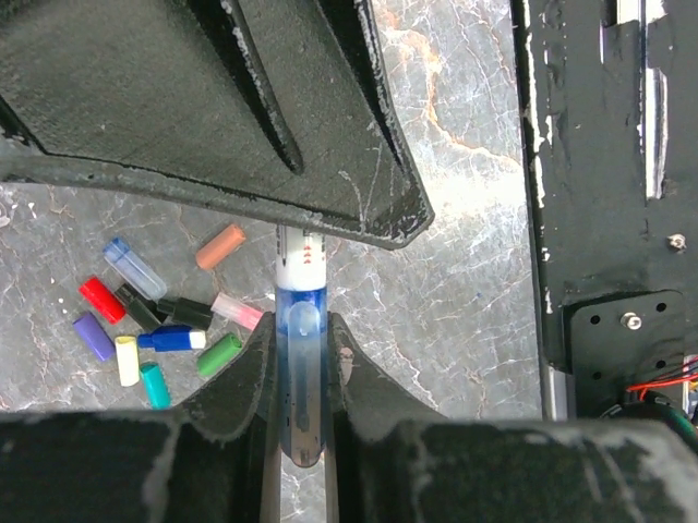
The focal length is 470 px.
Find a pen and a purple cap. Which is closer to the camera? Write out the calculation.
Pen: at (301, 316), depth ≈ 10.6 cm
Purple cap: at (86, 326), depth ≈ 29.0 cm
Comparison: 10.6 < 29.0
Closer to the camera: pen
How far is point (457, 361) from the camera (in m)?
0.306
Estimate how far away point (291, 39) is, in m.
0.082
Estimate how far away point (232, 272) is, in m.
0.288
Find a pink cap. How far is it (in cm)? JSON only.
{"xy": [240, 313], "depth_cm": 28.7}
